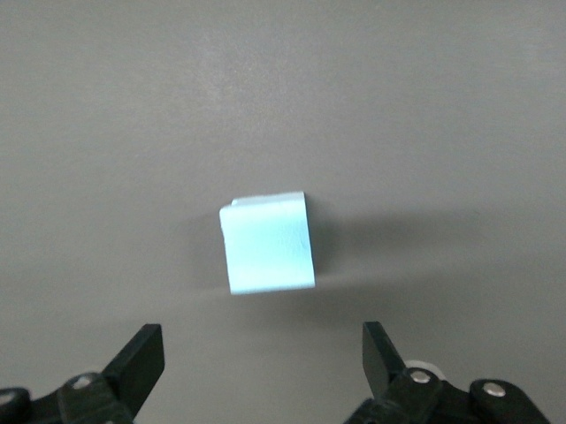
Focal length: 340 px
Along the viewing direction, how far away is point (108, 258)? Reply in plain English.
It's about 29.5 cm away.
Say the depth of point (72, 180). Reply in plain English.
28.7 cm.
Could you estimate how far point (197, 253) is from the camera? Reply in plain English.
That's 29.2 cm.
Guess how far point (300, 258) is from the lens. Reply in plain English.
It's roughly 22.2 cm from the lens.
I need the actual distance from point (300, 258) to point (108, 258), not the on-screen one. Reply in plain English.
Approximately 17.9 cm.
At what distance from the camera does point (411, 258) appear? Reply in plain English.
Maybe 28.7 cm.
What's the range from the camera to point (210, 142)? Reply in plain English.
I'd estimate 28.0 cm.
